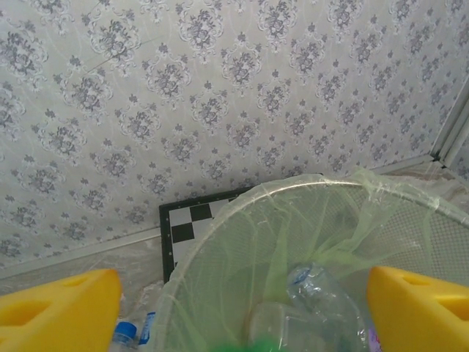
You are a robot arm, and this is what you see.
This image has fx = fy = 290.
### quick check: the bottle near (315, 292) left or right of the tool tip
right

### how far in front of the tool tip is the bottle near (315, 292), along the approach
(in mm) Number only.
154

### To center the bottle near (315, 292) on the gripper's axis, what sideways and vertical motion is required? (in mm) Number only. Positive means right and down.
[79, 171]

